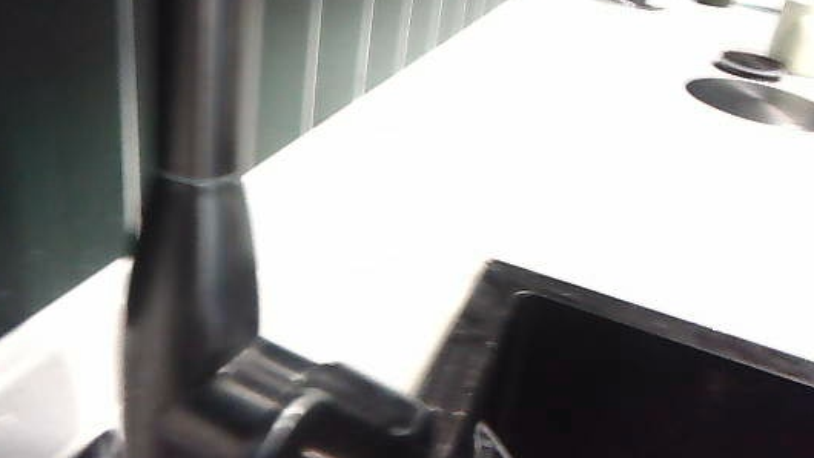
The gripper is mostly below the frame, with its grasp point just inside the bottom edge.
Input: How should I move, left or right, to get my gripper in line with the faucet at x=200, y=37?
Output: left
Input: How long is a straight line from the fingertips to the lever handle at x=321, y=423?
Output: 84 millimetres
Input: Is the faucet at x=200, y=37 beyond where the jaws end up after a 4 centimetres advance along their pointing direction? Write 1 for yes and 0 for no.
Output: 1
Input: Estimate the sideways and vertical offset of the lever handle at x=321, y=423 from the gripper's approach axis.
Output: left by 2 millimetres, then down by 60 millimetres
